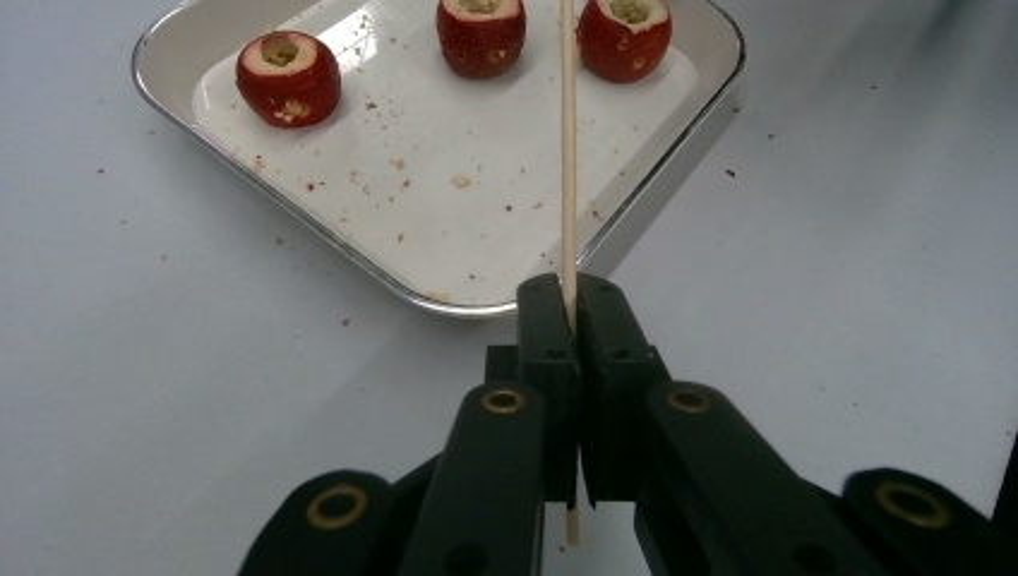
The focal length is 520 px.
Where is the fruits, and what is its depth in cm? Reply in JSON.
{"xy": [481, 32], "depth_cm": 15.9}
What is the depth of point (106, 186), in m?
0.151
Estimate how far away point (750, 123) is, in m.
0.178
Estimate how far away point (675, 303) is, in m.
0.143
